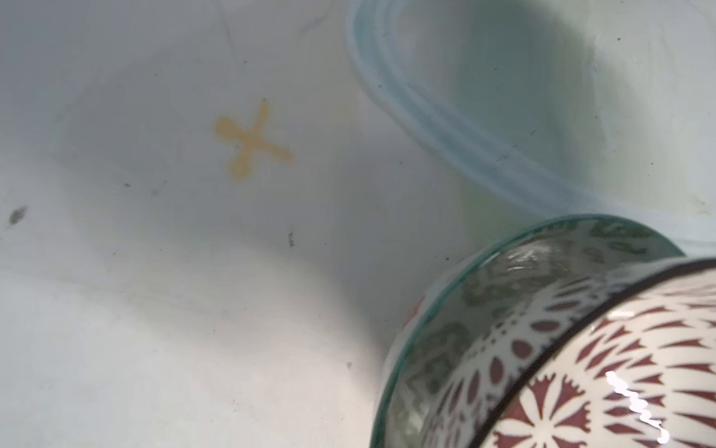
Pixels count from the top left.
pixel (533, 198) vs pixel (673, 402), which is further away
Tell me briefly.
Answer:
It's pixel (533, 198).
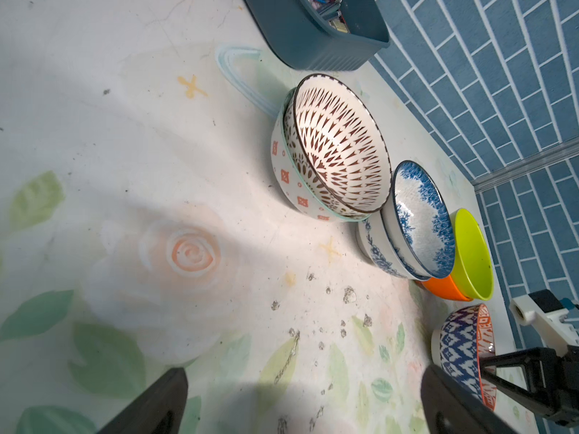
the lattice bowl at (335, 146) vs pixel (477, 31), which is further away
Tell me briefly.
Answer:
It's pixel (477, 31).
